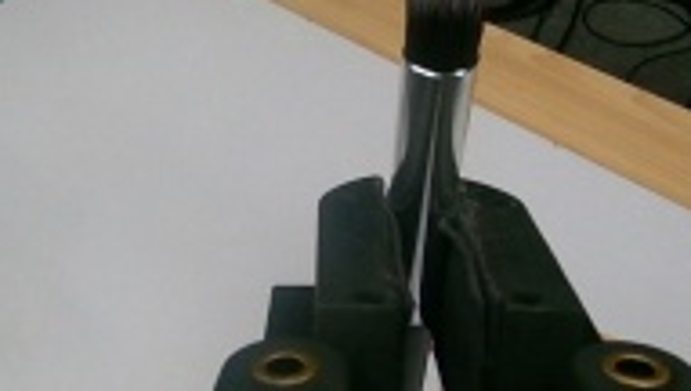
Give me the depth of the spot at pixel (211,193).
43.5 cm.
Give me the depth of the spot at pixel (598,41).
165.6 cm.
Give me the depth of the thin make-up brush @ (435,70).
8.7 cm.
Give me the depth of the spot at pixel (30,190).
44.4 cm.
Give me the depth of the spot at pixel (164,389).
35.0 cm.
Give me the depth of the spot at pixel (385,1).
59.3 cm.
